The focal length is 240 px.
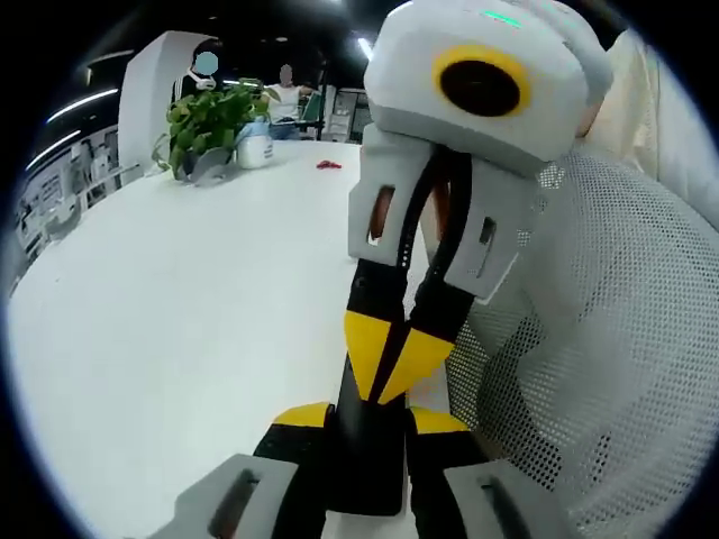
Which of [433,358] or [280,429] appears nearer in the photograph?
[280,429]

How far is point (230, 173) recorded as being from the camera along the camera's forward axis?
50.7cm

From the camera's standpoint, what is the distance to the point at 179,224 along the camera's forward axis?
27.5 centimetres

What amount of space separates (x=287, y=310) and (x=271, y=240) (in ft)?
0.397

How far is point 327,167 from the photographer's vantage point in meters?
0.586

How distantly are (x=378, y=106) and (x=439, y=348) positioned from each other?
0.102 meters

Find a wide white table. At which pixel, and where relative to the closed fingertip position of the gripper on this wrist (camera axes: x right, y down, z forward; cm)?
(170, 303), offset (-18.6, -3.6, 3.8)

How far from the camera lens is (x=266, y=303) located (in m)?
0.189

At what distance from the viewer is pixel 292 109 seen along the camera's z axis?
147.2cm

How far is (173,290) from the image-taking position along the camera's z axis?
0.175 m

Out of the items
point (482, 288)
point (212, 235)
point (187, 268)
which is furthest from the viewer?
point (212, 235)

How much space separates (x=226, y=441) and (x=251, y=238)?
23.4cm

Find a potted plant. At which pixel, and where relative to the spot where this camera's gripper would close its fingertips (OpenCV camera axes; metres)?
(208,124), offset (-0.408, -0.463, 0.255)

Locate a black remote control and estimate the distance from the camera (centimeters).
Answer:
(365, 465), 8.3 centimeters

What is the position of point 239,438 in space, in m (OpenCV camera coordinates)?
(-0.077, 0.088, 0.102)

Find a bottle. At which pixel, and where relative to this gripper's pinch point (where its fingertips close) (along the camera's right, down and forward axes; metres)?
(255,144), offset (-0.307, -0.434, 0.368)

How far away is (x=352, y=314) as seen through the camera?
103mm

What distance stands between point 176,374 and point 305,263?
166 mm

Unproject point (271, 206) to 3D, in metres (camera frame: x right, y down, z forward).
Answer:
(-0.164, -0.134, 0.348)

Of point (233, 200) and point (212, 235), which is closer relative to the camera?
point (212, 235)

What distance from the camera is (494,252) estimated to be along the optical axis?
91mm
